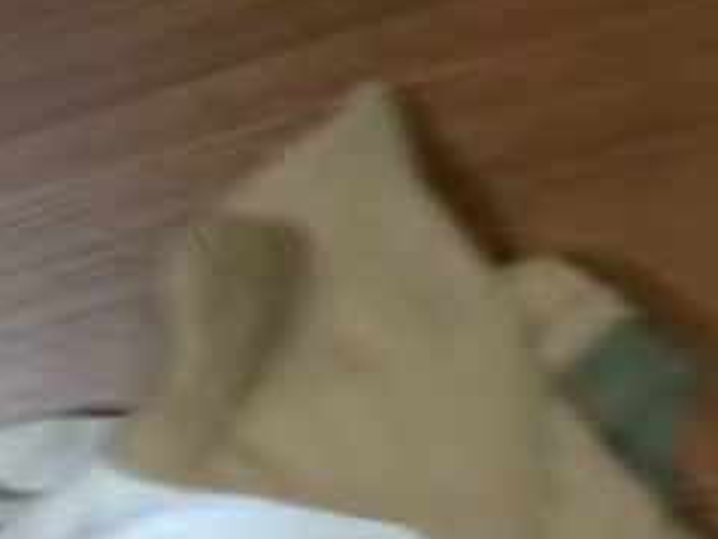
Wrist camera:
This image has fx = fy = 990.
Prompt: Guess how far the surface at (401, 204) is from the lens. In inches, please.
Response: 8.6

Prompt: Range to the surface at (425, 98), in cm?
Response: 21.8

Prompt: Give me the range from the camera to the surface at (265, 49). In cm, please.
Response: 22.8

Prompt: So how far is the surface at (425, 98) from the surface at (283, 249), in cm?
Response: 4.6

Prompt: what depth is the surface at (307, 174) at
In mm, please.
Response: 224

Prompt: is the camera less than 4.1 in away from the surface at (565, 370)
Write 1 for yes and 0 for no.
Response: 0

